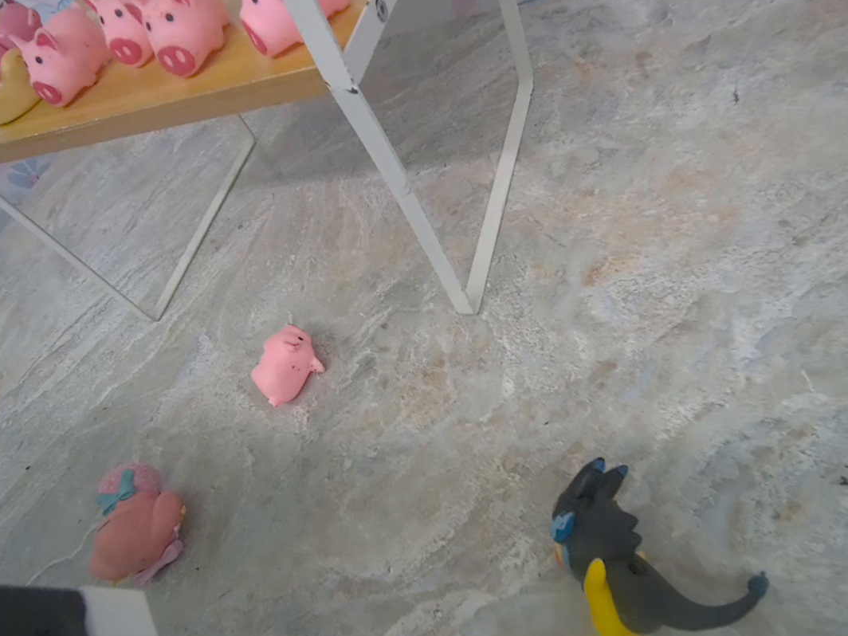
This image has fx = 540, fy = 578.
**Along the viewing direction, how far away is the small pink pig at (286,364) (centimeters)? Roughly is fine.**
roughly 33 cm

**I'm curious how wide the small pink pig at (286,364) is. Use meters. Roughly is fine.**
roughly 0.04 m

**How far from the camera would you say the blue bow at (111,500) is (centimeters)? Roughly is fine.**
roughly 32 cm

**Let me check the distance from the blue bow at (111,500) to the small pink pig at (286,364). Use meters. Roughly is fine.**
roughly 0.13 m

